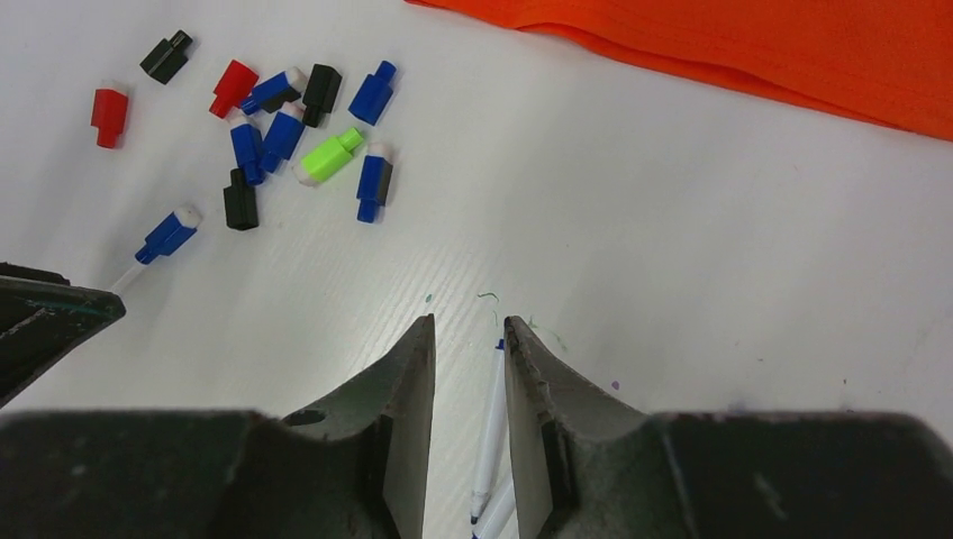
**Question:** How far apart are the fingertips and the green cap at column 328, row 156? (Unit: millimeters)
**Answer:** 153 mm in a straight line.

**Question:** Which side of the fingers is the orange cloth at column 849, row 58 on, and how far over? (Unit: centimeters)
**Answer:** I'd say 16.5 cm right.

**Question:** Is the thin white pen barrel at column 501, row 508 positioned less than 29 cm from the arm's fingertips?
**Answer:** Yes.

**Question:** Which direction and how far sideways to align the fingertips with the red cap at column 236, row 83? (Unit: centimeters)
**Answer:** For the red cap at column 236, row 83: 13.5 cm left.

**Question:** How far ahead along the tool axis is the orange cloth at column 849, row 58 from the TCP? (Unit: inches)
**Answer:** The orange cloth at column 849, row 58 is 4.8 in ahead.

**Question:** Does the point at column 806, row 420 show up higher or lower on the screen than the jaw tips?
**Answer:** In the photo, the point at column 806, row 420 appears lower than the jaw tips.

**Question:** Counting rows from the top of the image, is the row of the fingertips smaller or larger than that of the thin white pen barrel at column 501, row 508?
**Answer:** The row number is smaller for the fingertips.

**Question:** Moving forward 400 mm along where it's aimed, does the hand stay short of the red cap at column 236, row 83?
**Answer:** No.

